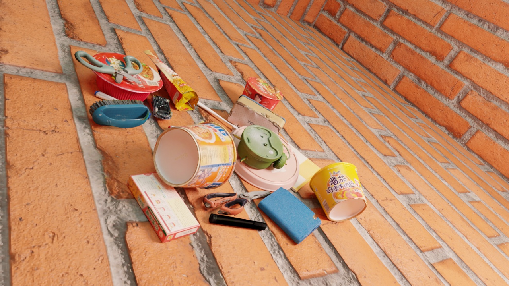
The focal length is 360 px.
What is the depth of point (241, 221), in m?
0.77
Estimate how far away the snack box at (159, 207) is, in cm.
71.4
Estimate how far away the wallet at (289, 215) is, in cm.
87.2
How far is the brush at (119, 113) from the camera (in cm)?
86.4
